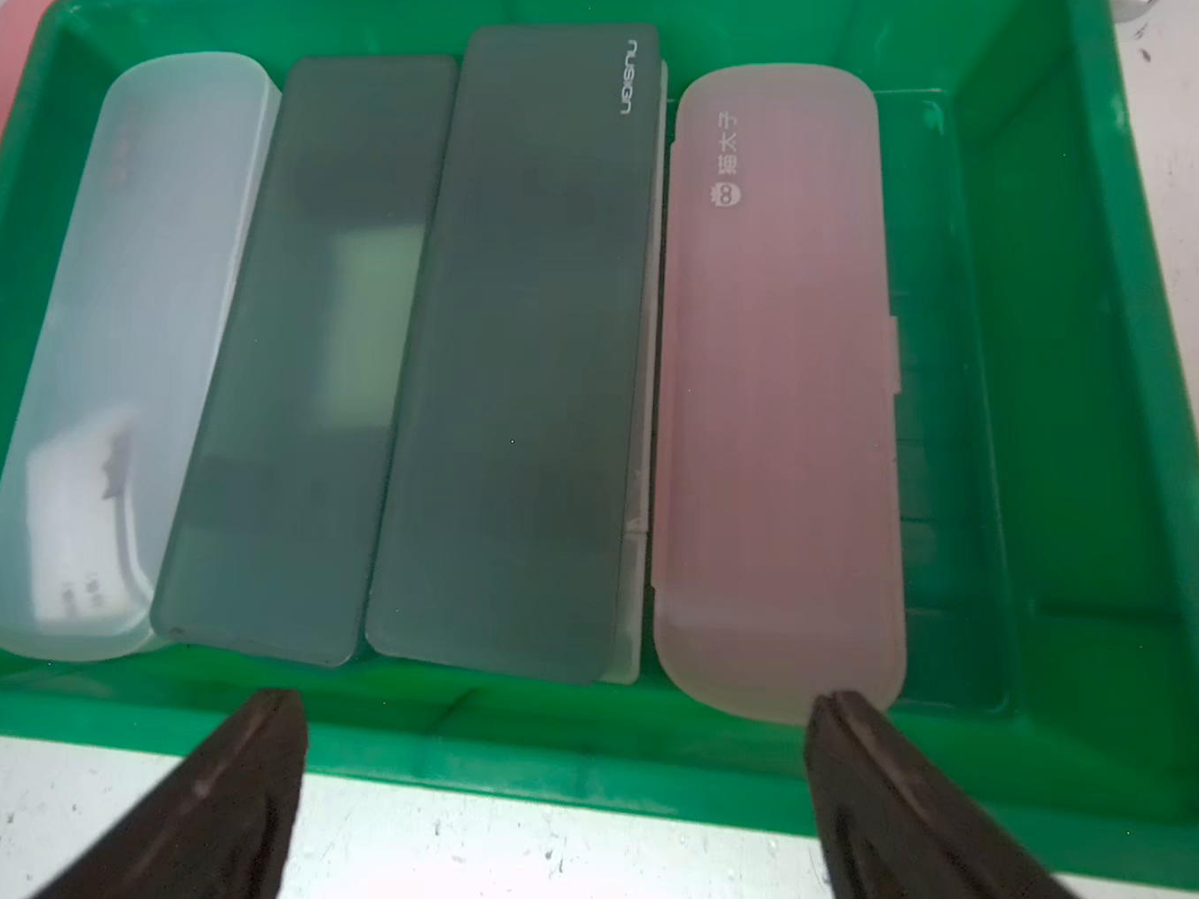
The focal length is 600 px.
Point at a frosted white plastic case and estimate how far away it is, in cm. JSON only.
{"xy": [130, 336], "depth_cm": 22.1}
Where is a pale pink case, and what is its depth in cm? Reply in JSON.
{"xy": [778, 373], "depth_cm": 20.6}
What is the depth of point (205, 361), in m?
0.22
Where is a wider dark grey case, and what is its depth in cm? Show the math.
Position in the image: (517, 354)
Edges: (500, 672), (536, 26)
Size in pixels = sqrt((536 - 500)**2 + (672 - 26)**2) = 647 px
Real size ~ 20.9 cm
Distance from the camera = focal length * real size / size in pixels = 600 * 20.9 / 647 = 19.4 cm
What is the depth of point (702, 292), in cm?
21.6
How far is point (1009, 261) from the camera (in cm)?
19.8
